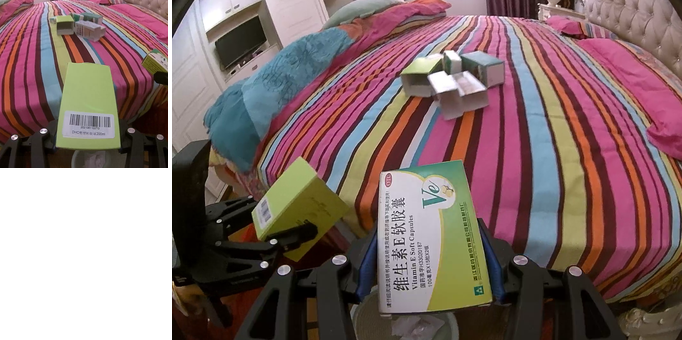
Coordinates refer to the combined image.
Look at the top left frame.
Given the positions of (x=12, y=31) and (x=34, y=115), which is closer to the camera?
(x=34, y=115)

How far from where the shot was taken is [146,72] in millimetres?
236

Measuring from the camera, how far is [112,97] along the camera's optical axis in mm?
82

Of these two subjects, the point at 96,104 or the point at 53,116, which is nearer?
the point at 96,104

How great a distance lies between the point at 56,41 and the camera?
271 millimetres

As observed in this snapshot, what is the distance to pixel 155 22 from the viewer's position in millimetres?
461

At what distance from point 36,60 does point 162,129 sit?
0.439 metres

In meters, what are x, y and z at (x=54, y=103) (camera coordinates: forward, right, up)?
(0.174, -0.054, -0.035)

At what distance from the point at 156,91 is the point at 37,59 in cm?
36.1

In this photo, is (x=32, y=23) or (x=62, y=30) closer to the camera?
(x=62, y=30)

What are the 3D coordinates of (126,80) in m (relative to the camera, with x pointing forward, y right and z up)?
(0.212, 0.095, 0.009)

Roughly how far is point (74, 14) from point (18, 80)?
0.993 ft

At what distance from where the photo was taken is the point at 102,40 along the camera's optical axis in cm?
29.1

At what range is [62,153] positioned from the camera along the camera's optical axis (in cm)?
49.1

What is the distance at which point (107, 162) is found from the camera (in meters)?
0.455

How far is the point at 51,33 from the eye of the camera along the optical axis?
1.000 ft

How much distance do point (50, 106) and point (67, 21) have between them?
0.255m
